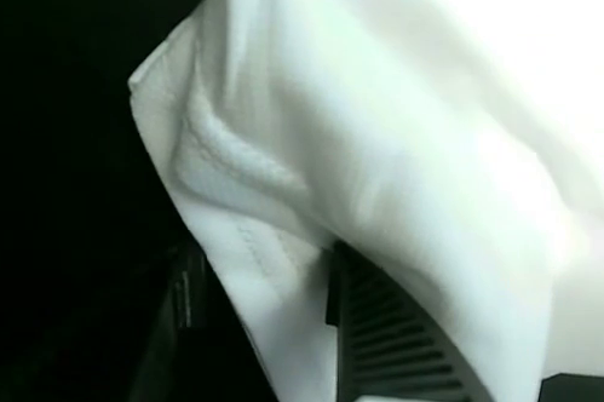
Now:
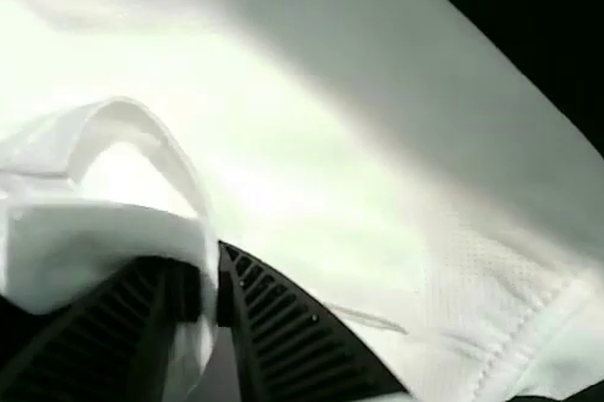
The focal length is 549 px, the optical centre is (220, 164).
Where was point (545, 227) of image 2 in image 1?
out of view
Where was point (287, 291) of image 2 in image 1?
on the gripper
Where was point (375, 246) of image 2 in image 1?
out of view
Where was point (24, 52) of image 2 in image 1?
out of view
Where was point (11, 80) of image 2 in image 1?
out of view
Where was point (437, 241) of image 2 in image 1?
out of view
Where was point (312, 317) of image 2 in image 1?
on the gripper
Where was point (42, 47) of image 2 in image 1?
out of view
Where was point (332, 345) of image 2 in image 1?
on the gripper
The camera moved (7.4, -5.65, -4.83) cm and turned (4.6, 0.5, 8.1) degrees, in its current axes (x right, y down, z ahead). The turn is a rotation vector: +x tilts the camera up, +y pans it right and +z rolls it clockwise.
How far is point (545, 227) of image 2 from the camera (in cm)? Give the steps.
Match in image 1: out of view, so can't triangulate
Estimated depth ~ 15.7 cm
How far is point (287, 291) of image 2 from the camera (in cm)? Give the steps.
Match in image 1: it moves with the camera, so can't triangulate
Estimated depth ~ 11.0 cm
